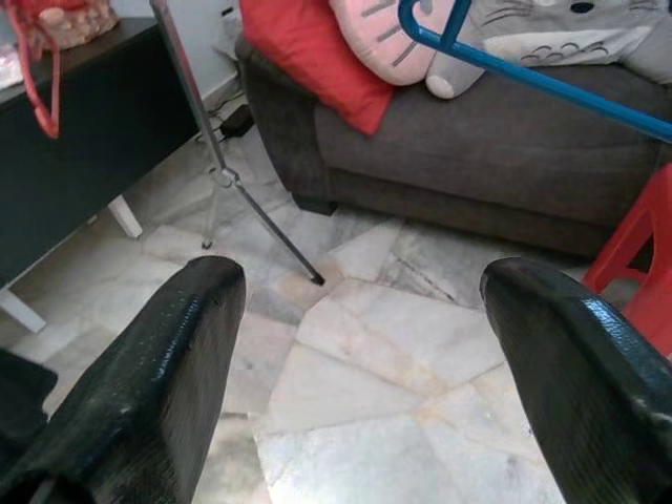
how much behind the surface at (459, 468) is the surface at (254, 90)
26.1 centimetres
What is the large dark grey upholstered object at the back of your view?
A sofa
Depth reading at the marble floor at (399, 368)?
91.5 centimetres
What is the direct line distance between the marble floor at (399, 368) and the surface at (459, 468)?
22.4 centimetres
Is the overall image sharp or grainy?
Grainy
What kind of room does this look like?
A living room
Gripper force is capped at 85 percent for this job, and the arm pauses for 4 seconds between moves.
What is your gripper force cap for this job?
My gripper force is capped at 85 percent.
